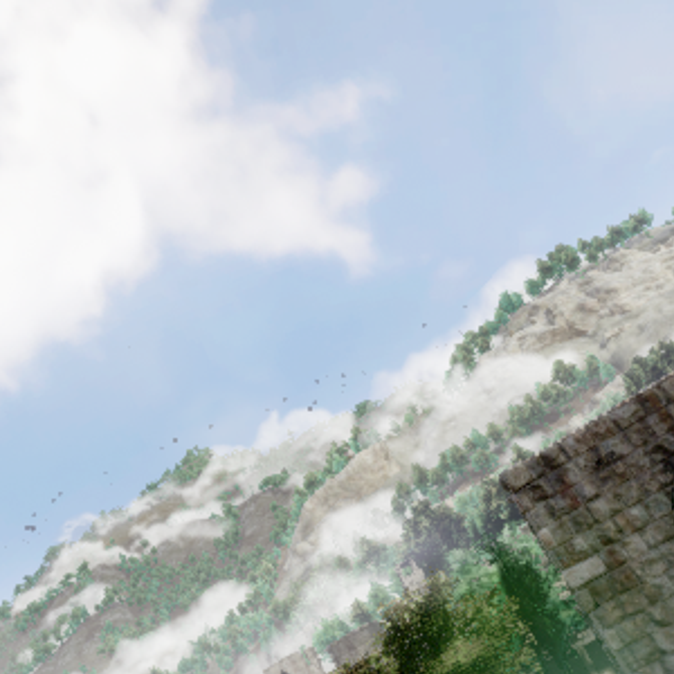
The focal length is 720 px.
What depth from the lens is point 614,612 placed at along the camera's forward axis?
40.4ft

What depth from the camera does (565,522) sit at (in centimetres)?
1300

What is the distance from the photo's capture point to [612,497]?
1293 cm

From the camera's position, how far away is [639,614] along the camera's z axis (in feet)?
40.0

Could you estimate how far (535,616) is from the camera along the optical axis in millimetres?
30182

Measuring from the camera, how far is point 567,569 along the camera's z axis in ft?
41.7

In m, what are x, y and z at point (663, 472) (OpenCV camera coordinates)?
(5.81, 2.56, 12.85)

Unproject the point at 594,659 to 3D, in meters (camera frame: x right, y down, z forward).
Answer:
(13.52, 17.12, 35.64)

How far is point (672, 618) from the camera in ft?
39.5

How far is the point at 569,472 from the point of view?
43.5ft

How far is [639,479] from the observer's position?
42.4 feet
